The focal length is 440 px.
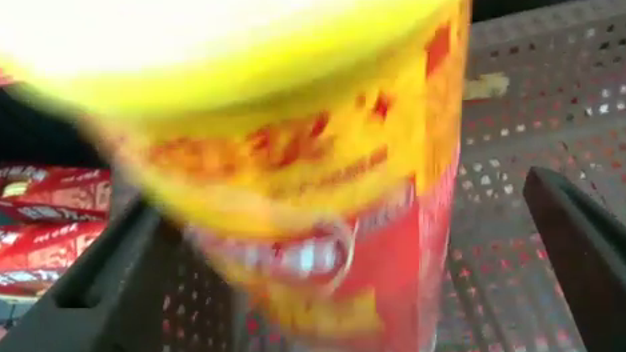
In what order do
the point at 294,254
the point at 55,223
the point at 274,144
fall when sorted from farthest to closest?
the point at 55,223
the point at 294,254
the point at 274,144

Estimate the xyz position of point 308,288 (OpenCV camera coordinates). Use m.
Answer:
(-0.001, 0.025, 0.096)

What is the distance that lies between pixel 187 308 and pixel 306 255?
16.2cm

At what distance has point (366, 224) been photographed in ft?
0.260

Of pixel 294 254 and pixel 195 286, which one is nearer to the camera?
pixel 294 254

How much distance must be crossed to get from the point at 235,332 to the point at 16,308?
0.469m

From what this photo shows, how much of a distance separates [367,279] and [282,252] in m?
0.023

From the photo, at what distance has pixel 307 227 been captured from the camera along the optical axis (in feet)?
0.250

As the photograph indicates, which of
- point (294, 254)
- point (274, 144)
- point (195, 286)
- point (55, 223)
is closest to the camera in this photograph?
point (274, 144)

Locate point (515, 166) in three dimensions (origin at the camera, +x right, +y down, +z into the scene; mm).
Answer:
(139, -7, 293)

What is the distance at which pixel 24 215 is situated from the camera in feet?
1.844

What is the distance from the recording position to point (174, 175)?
6.7cm

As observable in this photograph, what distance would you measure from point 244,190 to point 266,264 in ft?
0.090

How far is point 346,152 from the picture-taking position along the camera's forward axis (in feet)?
0.206

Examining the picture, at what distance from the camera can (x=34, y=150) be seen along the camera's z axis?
626 millimetres

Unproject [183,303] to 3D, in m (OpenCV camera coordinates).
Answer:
(-0.065, 0.065, 0.222)

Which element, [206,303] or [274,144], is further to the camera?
[206,303]

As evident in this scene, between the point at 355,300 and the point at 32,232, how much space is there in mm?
517

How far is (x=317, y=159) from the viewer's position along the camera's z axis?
0.062 meters

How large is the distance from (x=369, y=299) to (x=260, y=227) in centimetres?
4.1

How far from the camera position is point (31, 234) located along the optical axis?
503mm

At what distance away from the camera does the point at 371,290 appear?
0.100 meters

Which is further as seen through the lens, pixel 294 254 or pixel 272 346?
pixel 272 346
